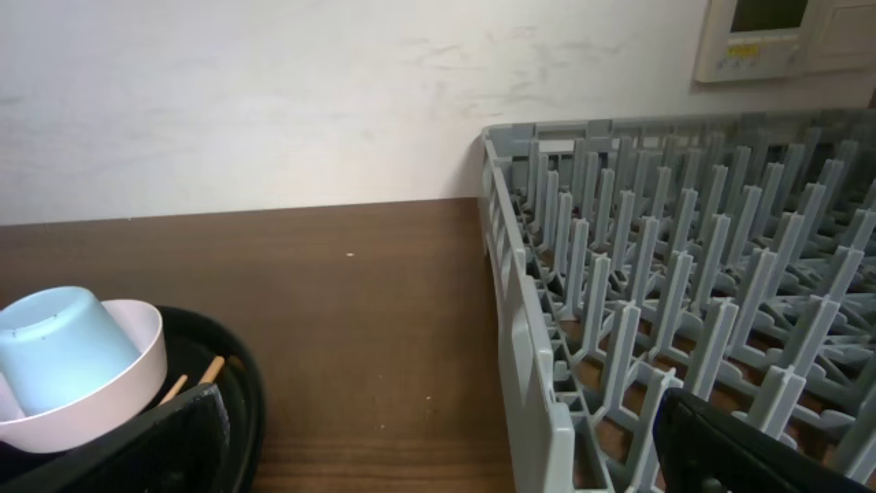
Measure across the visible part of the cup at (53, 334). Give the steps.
True size ≈ 7.9 cm
Endpoints: (30, 294), (87, 393)
Size in pixels = sqrt((87 - 30)^2 + (393 - 294)^2) = 114 px
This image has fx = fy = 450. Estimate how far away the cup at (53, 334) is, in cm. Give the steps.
Distance from the camera = focal length * true size / size in pixels = 450 * 7.9 / 114 = 31.2 cm
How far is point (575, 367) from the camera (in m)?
0.33
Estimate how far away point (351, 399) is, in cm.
32.5
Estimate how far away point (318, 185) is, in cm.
63.3
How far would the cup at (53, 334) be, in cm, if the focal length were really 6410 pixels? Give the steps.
Distance from the camera = focal length * true size / size in pixels = 6410 * 7.9 / 114 = 444.2 cm
